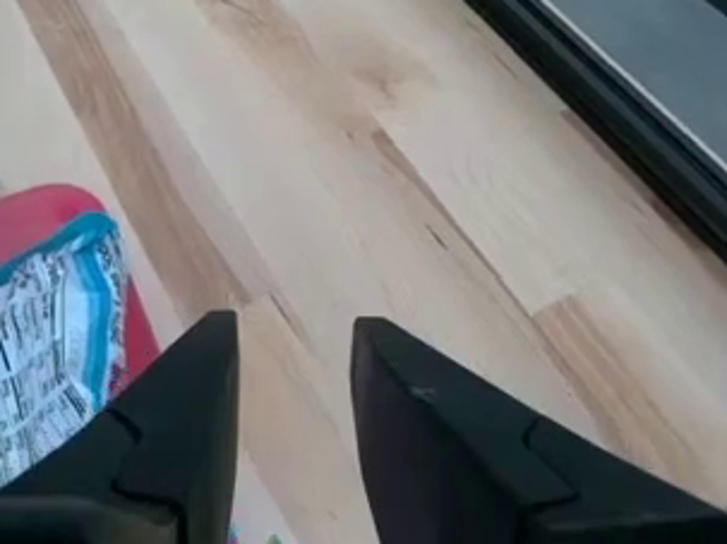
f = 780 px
<question>depth from camera for point x=459, y=109</question>
<answer>40.0 cm.</answer>
<question>How far does the camera sit from point x=701, y=339?</question>
<answer>35.3 cm.</answer>
<question>hey which is further back, point x=567, y=463 or point x=485, y=56</question>
<answer>Point x=485, y=56.</answer>
<question>how far is point x=459, y=109 from point x=272, y=288 in real life</question>
<answer>14.3 cm.</answer>
<question>From where the camera sits, does point x=272, y=288 lie nearer than point x=677, y=133? True or false?</question>
<answer>True.</answer>
<question>please estimate depth for point x=142, y=406</question>
<answer>7.4 cm.</answer>
<question>How far is point x=142, y=406 from point x=485, y=56?</question>
<answer>38.2 cm.</answer>
